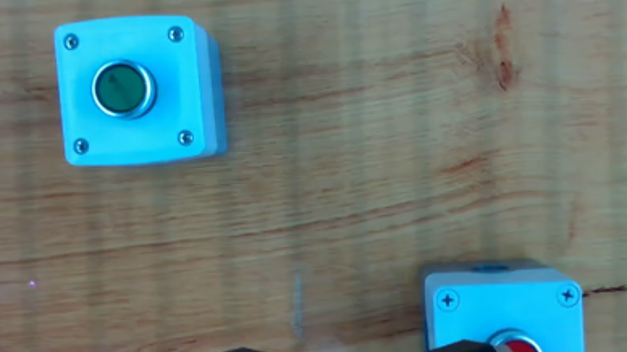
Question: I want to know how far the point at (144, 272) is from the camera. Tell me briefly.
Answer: 457 mm.

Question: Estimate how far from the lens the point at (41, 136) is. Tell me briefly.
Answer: 457 mm, roughly.

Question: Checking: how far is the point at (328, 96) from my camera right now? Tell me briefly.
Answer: Approximately 448 mm.

